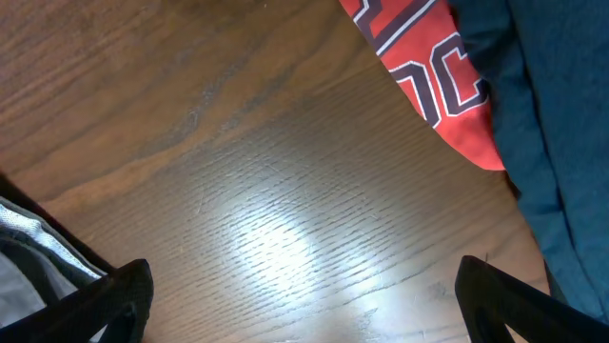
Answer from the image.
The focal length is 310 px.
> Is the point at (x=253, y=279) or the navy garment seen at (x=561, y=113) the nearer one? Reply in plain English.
That would be the navy garment seen at (x=561, y=113).
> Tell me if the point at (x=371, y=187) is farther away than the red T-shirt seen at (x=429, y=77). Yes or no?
yes
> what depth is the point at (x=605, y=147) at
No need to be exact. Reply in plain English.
178 millimetres from the camera.
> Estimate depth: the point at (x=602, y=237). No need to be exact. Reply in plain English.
The depth is 207 millimetres.
